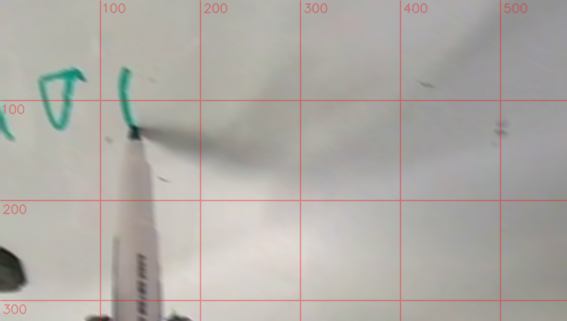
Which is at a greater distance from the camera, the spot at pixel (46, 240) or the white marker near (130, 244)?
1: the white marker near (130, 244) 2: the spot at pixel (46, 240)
2
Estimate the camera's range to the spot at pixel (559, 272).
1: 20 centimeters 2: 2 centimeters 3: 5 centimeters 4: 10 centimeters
1
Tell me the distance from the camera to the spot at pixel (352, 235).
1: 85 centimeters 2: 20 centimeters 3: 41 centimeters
2
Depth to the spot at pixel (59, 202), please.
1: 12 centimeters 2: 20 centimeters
2
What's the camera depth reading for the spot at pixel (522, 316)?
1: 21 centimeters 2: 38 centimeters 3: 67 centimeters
1
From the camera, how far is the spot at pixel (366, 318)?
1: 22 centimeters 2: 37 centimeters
1
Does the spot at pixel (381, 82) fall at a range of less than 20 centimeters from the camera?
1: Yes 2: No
1
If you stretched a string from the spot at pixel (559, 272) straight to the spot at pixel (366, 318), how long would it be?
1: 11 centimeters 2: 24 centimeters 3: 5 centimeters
3
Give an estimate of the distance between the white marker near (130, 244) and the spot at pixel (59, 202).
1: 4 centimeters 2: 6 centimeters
2
